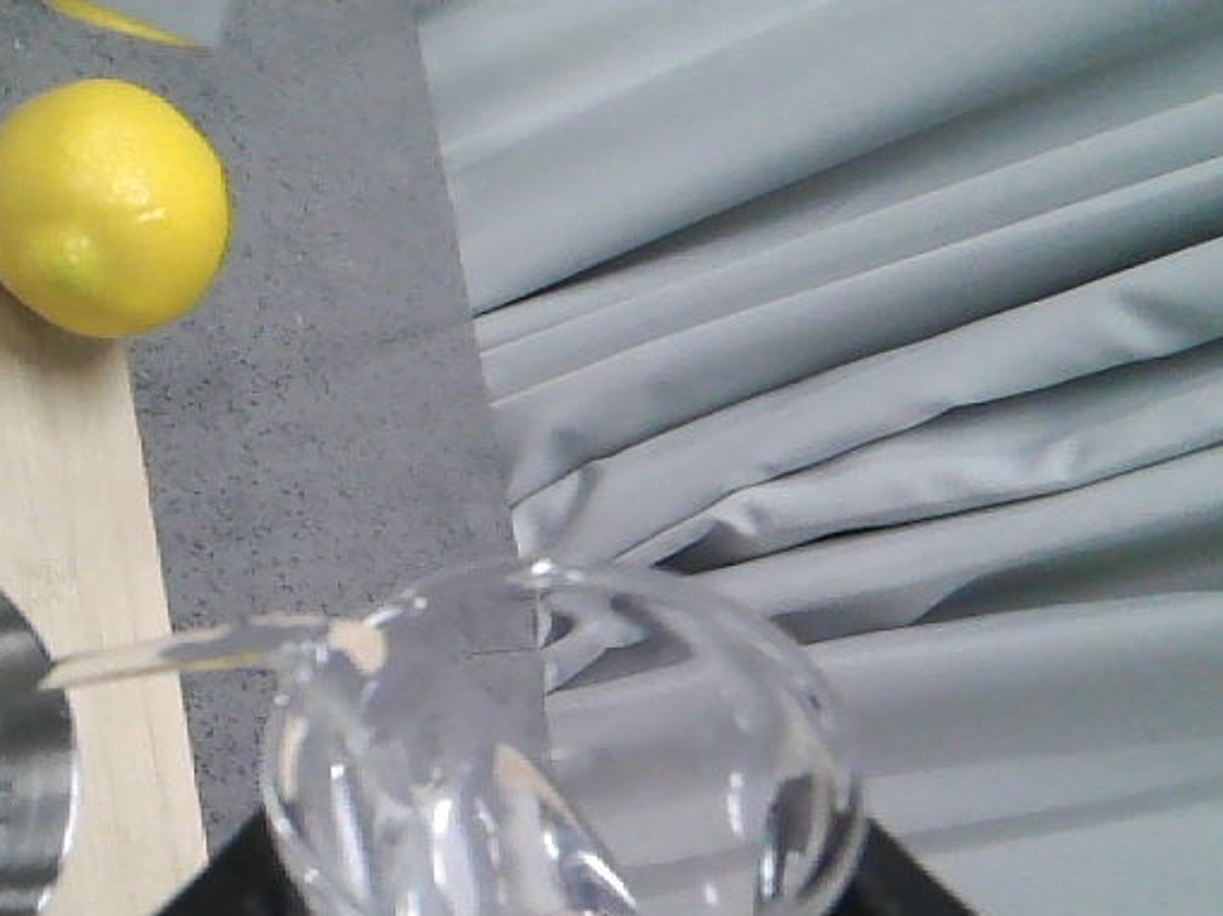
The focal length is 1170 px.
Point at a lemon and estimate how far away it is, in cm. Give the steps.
Pixel: (97, 185)
Endpoints: (15, 296), (188, 123)
Size in pixels = √((188 − 15)² + (296 − 123)²) = 245 px
Actual size ≈ 6.8 cm
Distance = focal length × actual size ÷ size in pixels = 1170 × 6.8 ÷ 245 = 32.5 cm
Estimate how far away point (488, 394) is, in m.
0.70
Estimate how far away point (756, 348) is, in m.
0.64
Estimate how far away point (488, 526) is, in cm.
66.3
